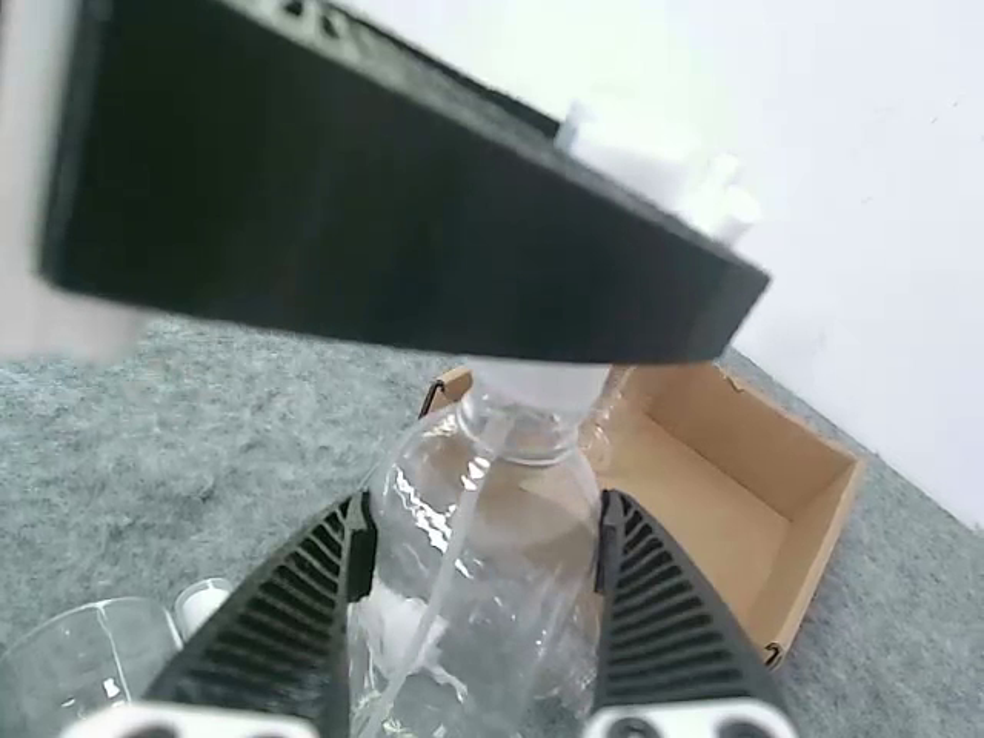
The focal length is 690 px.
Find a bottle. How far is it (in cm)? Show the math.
Location: (472, 631)
Edge pixels: (379, 547), (594, 554)
Span in pixels = √((594 − 379)² + (554 − 547)²) = 215 px
Real span ≈ 3.8 cm
Distance = focal length × real span ÷ span in pixels = 690 × 3.8 ÷ 215 = 12.2 cm
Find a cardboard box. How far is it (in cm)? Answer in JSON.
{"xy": [754, 492], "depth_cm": 35.6}
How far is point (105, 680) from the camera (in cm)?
19.7
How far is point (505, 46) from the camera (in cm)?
54.7
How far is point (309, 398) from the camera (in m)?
0.306
